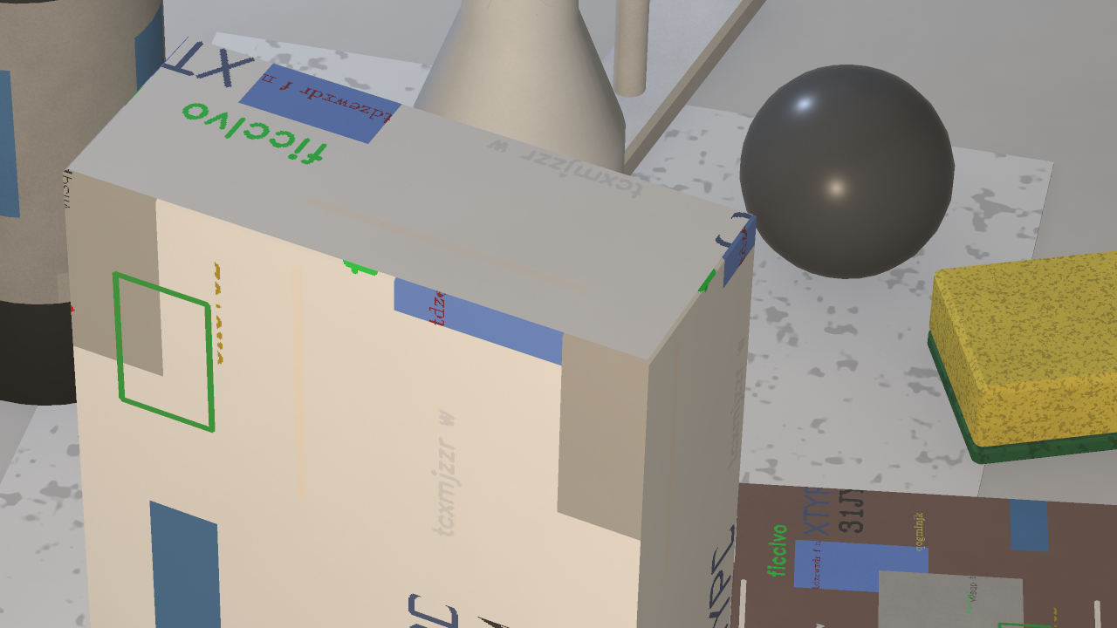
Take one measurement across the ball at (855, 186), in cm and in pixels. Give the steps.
Physical size ≈ 6.6 cm
Endpoints: (794, 78), (900, 264)
Size in the image = √((900 - 794)² + (264 - 78)²) = 214 px
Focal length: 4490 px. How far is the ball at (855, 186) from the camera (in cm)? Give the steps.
Depth = focal length · physical size / size in the image = 4490 · 6.6 / 214 = 138.5 cm
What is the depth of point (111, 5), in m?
1.27
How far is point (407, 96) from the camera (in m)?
1.47
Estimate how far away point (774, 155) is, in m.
1.37
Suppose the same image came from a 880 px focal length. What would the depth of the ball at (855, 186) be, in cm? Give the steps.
Depth = focal length · physical size / size in the image = 880 · 6.6 / 214 = 27.1 cm
